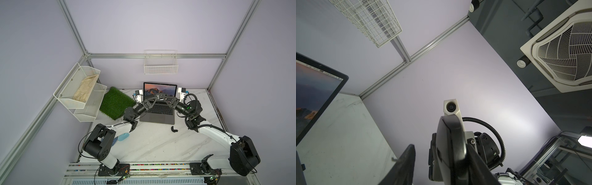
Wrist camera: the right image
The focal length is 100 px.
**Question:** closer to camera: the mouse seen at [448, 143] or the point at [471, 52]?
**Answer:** The mouse seen at [448, 143].

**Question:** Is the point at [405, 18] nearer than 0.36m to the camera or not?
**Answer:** No.

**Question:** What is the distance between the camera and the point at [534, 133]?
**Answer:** 68.5cm.

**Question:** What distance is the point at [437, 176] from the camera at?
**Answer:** 15.7cm.

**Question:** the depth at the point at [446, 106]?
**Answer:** 24.3cm.

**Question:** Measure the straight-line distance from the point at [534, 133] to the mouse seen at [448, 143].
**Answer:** 88.2cm.

